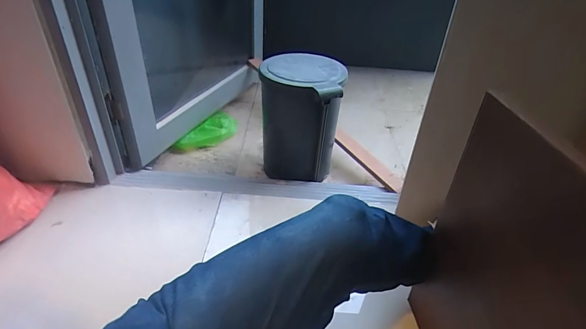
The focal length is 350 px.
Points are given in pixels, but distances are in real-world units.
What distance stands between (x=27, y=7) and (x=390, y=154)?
4.232 feet

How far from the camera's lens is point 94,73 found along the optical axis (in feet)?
2.987

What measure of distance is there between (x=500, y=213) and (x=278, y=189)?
65.1 centimetres

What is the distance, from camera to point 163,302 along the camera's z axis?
380 millimetres

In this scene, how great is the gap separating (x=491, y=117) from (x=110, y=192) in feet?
3.188

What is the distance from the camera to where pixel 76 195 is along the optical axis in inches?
38.87

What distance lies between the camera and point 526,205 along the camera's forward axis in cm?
43.9

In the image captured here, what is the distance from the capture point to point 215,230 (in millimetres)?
936

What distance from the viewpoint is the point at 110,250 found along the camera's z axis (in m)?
0.889

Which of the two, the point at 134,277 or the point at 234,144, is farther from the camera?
the point at 234,144

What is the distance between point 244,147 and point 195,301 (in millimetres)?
1045

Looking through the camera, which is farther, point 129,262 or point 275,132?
point 275,132

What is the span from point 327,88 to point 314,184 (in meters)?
0.322

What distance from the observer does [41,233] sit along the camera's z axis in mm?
882

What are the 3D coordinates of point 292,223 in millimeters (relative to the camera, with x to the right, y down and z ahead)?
(-1, 74, 436)

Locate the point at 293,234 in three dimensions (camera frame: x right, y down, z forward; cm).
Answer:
(0.0, 8.3, 41.6)

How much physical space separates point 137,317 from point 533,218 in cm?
47.0

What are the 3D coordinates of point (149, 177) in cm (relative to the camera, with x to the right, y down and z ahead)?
(-45.0, 4.2, 110.3)

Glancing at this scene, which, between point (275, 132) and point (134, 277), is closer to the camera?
point (134, 277)

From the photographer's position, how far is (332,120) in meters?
1.030

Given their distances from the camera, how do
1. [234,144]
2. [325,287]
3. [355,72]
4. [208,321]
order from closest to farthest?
[208,321] < [325,287] < [234,144] < [355,72]

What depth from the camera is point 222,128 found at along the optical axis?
136.4 centimetres

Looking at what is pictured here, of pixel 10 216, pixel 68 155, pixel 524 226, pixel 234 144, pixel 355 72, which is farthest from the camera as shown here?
pixel 355 72
